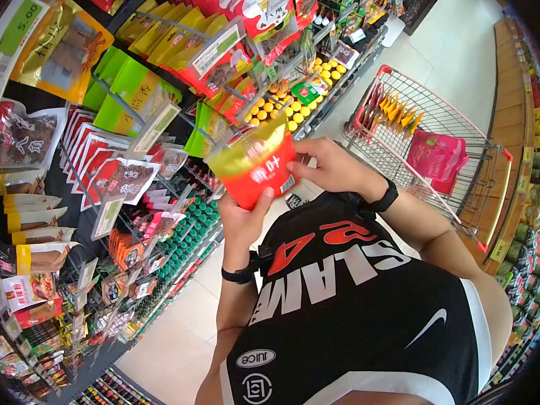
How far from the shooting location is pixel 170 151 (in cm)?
58.1

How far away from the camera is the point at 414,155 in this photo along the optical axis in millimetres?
831

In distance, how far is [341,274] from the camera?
10.23 inches

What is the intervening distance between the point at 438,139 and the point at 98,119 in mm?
1239

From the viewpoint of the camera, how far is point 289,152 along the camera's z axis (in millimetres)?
325

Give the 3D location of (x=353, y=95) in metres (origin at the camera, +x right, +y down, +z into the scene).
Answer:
(0.595, -0.735, 1.227)

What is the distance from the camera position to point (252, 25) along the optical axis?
27.2 centimetres

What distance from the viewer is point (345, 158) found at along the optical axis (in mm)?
293

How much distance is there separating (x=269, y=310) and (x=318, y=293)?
74mm

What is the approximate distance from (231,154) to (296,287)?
0.697 ft

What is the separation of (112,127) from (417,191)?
3.800ft

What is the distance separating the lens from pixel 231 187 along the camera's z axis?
0.301m

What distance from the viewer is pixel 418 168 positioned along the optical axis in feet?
2.651

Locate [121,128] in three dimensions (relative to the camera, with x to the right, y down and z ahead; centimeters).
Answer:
(-29.5, -14.7, 31.6)

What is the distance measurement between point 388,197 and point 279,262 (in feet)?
0.716

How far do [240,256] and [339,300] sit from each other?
19.5 centimetres

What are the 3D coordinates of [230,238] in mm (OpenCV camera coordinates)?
(-67, 61, 344)

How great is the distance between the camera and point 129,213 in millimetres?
580
